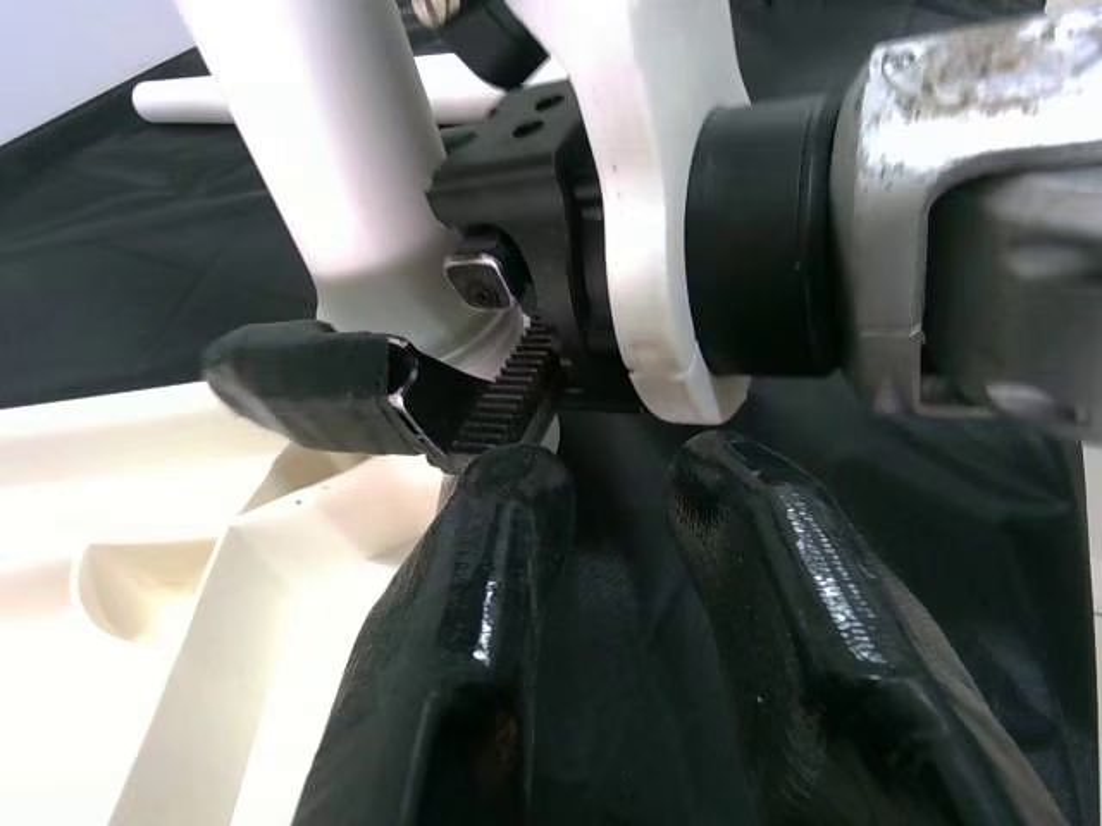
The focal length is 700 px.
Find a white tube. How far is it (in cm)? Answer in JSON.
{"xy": [315, 76], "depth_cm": 13.3}
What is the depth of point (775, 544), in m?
0.070
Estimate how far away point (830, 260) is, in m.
0.094
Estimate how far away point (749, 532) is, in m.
0.074
